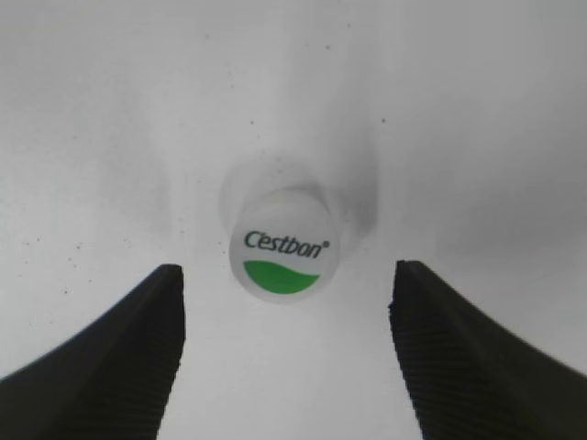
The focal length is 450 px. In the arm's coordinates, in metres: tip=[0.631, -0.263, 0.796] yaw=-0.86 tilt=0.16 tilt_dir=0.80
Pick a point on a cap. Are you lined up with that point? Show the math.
Cap: pixel (282, 247)
Going straight down, the gripper lands at: (291, 297)
Error right in the picture ≈ -0.003 m
Error up in the picture ≈ 0.015 m
Picture right, in the arm's axes = (cos(yaw), sin(yaw)) = (cos(-0.86), sin(-0.86)) = (0.652, -0.758)
Picture up, in the arm's axes = (-sin(yaw), cos(yaw)) = (0.758, 0.652)
Move = error right × picture right + error up × picture up = -0.003 × (0.652, -0.758) + 0.015 × (0.758, 0.652) = (0.009, 0.012) m
New position = tip + move = (0.631, -0.263) + (0.009, 0.012) = (0.640, -0.251) m
Distance to move = √(0.009² + 0.012²) = 0.015 m
Lined up (within 0.02 m)? 0.015 < 0.02, so yes
